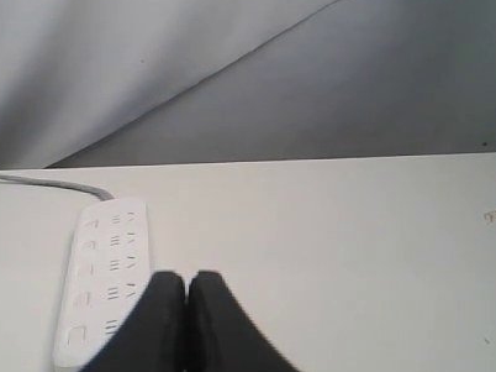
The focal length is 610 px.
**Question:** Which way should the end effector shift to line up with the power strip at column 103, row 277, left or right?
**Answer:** Left

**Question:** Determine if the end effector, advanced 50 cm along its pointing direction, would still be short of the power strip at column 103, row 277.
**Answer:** Nope

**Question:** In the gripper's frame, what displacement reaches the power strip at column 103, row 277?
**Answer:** Left by 6.1 cm, down by 18.3 cm, forward by 34.6 cm

